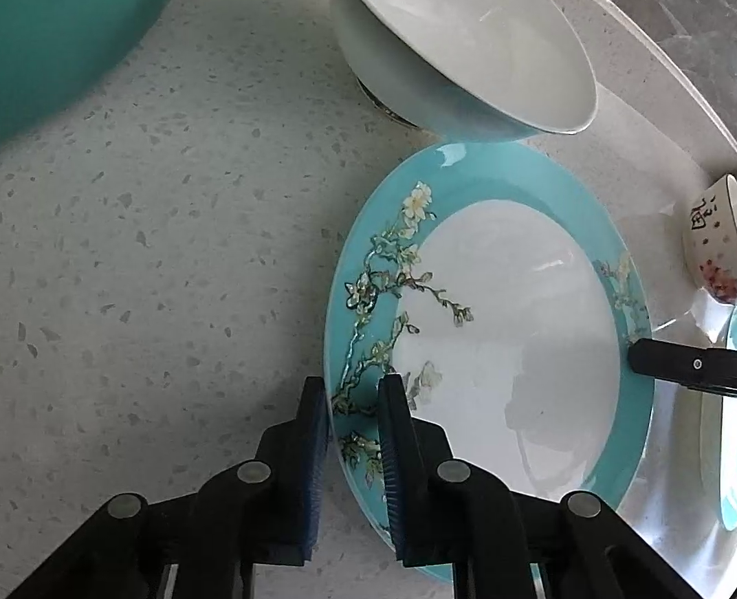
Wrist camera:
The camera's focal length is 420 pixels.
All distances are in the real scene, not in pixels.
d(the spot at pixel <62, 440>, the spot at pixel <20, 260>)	0.062 m.
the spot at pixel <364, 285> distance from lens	0.130 m.
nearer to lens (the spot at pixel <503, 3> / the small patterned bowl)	The spot at pixel <503, 3>.
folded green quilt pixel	Not in the image.
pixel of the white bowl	<455, 26>
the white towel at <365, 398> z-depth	Not found.
